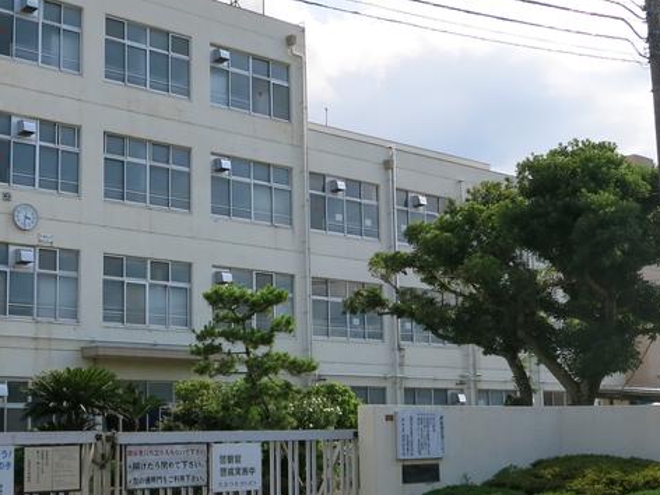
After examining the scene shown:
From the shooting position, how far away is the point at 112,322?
90.8 ft

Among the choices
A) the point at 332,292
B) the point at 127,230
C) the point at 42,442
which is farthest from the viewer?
the point at 332,292

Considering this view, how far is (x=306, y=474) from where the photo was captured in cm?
1121

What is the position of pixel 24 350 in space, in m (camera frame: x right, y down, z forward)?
(-7.57, 2.54, 25.63)

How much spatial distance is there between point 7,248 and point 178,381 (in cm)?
602

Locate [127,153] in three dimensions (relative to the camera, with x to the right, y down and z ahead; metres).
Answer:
(-5.56, -2.60, 28.88)

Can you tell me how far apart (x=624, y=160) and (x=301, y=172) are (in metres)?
13.1

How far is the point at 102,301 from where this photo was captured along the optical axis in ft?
90.3

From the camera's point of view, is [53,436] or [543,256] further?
[543,256]

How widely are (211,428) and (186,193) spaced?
9611 mm

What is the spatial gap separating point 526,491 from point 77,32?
2057 cm

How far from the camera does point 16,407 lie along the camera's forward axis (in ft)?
83.8

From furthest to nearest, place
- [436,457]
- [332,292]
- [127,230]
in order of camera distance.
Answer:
[332,292] > [127,230] > [436,457]

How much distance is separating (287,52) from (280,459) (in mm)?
23871

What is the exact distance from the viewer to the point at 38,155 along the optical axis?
2676 cm

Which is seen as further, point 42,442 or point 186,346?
point 186,346

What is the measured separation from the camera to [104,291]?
27632mm

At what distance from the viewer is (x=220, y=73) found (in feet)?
104

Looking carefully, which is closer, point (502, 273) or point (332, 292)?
point (502, 273)

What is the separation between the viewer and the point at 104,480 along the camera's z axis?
9.39 m

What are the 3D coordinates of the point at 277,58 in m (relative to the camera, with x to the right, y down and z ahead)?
(-1.66, -5.88, 33.19)

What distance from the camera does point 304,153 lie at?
33252mm

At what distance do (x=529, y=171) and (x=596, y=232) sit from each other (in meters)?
2.33
